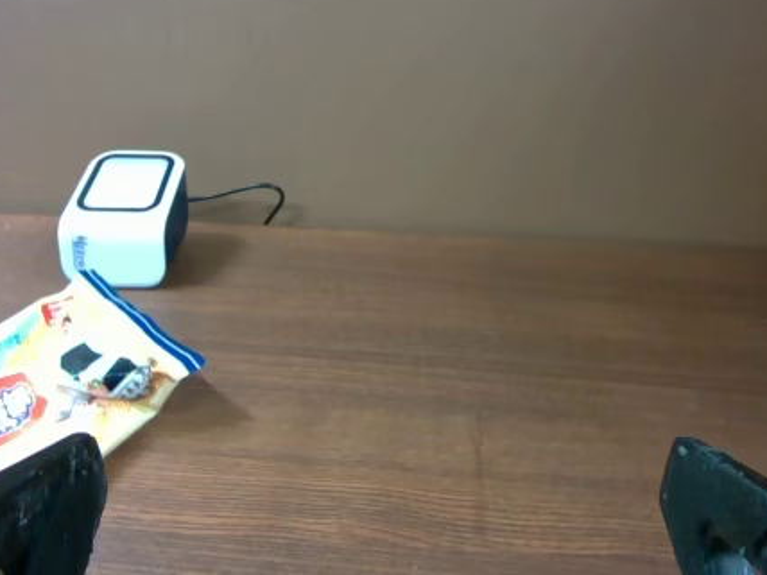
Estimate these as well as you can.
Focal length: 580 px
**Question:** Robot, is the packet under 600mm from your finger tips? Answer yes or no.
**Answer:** Yes

